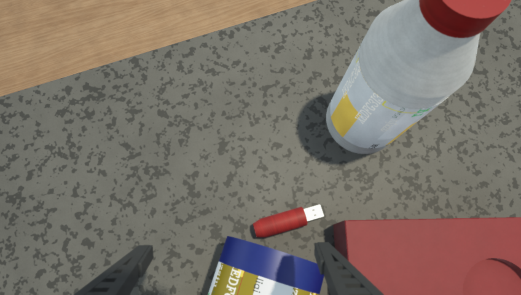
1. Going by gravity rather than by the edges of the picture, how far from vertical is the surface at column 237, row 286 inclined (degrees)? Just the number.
58
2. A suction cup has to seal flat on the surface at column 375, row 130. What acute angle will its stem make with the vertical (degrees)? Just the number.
90
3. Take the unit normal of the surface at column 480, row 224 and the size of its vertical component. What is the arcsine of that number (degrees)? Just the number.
90
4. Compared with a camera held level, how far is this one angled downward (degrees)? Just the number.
74
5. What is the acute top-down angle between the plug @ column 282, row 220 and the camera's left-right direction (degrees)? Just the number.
16
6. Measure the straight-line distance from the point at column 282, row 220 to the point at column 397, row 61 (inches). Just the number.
4.9
